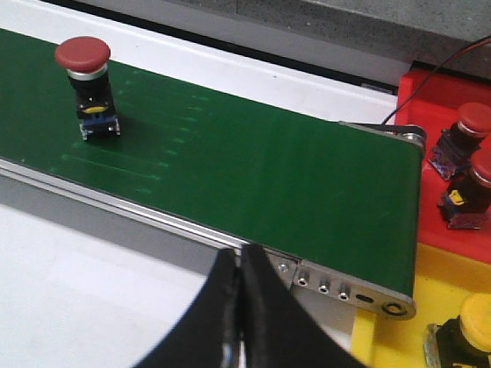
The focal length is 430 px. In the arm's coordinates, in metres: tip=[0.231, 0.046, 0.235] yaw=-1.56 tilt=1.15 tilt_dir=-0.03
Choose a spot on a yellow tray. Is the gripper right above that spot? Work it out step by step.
Yellow tray: at (388, 345)
Going straight down, the gripper lands: below the image
Gap right in the image ≈ 0.128 m
Gap up in the image ≈ 0.075 m
Image right, in the arm's axes = (cos(yaw), sin(yaw)) = (cos(-1.56), sin(-1.56)) = (0.011, -1.000)
Image up, in the arm's axes = (-sin(yaw), cos(yaw)) = (1.000, 0.011)
Move = gap right · image right + gap up · image up = 0.128 · (0.011, -1.000) + 0.075 · (1.000, 0.011) = (0.076, -0.127) m
Goal = tip + move = (0.231, 0.046) + (0.076, -0.127) = (0.307, -0.081) m
Distance to move = √(0.076² + (-0.127)²) = 0.148 m
Lined up (within 0.02 m)? 0.148 ≥ 0.02, so no
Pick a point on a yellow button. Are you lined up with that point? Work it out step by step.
Yellow button: at (489, 323)
Going straight down, the gripper lands: below the image
Gap right in the image ≈ 0.162 m
Gap up in the image ≈ 0.058 m
Image right, in the arm's axes = (cos(yaw), sin(yaw)) = (cos(-1.56), sin(-1.56)) = (0.011, -1.000)
Image up, in the arm's axes = (-sin(yaw), cos(yaw)) = (1.000, 0.011)
Move = gap right · image right + gap up · image up = 0.162 · (0.011, -1.000) + 0.058 · (1.000, 0.011) = (0.060, -0.161) m
Goal = tip + move = (0.231, 0.046) + (0.060, -0.161) = (0.291, -0.115) m
Distance to move = √(0.060² + (-0.161)²) = 0.172 m
Lined up (within 0.02 m)? 0.172 ≥ 0.02, so no
